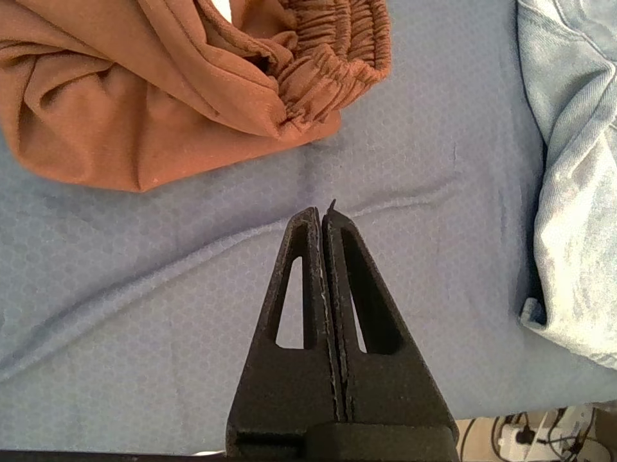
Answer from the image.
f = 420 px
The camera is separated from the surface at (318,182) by 30.1 centimetres.
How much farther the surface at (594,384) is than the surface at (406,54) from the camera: 11.1 centimetres.
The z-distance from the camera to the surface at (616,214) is 39.0 centimetres.
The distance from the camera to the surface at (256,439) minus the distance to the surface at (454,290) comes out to -28.9 centimetres.
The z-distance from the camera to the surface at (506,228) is 38.0 centimetres.
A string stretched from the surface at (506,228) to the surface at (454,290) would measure 7.8 centimetres.
